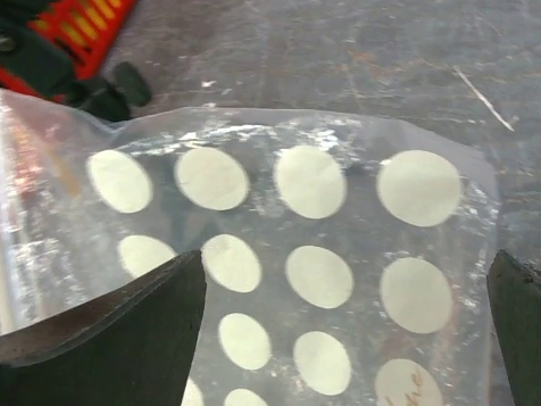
What distance separates the spot at pixel (324, 319) from the camera?
A) 10.6cm
B) 20.7cm
=> B)
camera to the spot at pixel (57, 115) distance pls
A) 23.9cm
B) 86.7cm
C) 165.2cm
D) 45.5cm
=> A)
Please tell me whether the spot at pixel (327, 88) or the spot at pixel (216, 24) is farther from the camera.
A) the spot at pixel (216, 24)
B) the spot at pixel (327, 88)
=> A)
Calculate the distance from the spot at pixel (57, 115) to the spot at pixel (324, 319).
A) 30.7cm
B) 15.1cm
=> B)
